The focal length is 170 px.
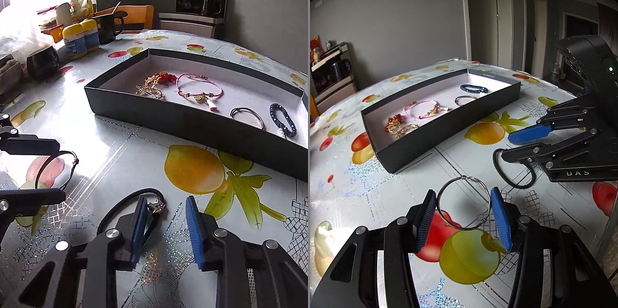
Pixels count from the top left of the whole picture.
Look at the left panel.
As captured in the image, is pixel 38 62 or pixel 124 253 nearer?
pixel 124 253

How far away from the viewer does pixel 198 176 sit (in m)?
0.14

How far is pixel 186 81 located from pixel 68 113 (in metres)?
0.19

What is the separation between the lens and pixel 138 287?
0.287 feet

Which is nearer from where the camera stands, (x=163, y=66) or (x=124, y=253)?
(x=124, y=253)

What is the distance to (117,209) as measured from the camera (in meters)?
0.13

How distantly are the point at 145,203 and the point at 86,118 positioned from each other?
14.9 centimetres

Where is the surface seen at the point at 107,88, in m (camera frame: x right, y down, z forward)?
(-0.066, -0.091, 0.215)

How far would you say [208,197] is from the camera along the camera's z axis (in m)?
0.13

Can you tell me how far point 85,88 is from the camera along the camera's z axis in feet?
0.58

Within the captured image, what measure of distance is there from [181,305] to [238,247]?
6.4 centimetres

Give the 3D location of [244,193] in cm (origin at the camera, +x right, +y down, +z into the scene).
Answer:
(7.8, 3.4, 12.9)

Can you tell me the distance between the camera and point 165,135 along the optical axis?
178mm

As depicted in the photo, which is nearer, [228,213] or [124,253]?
[124,253]

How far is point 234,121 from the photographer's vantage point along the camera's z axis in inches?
5.07

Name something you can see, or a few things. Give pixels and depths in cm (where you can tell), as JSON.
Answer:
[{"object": "coffee machine", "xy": [200, 2]}, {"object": "blue beaded bracelet", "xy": [282, 119]}, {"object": "orange chair", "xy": [137, 13]}, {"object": "silver bangle", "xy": [246, 115]}, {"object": "pink bracelet", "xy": [200, 90]}, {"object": "black jewelry box", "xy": [194, 124], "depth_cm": 15.2}]

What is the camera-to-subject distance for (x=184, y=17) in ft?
2.73

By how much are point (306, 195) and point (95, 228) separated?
0.21 m
